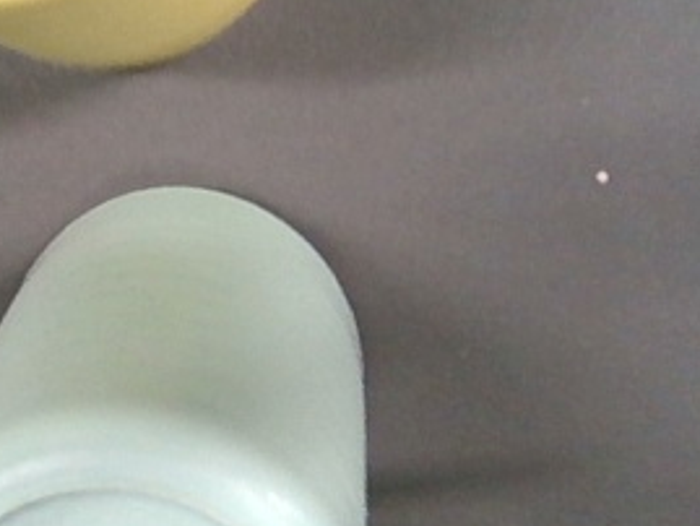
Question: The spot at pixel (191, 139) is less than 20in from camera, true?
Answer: yes

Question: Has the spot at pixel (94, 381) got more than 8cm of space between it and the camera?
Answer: yes

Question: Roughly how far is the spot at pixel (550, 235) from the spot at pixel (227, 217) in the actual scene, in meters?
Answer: 0.062m

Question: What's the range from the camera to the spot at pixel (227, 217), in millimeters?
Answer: 180mm

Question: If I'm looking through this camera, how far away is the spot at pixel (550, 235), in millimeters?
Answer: 198mm

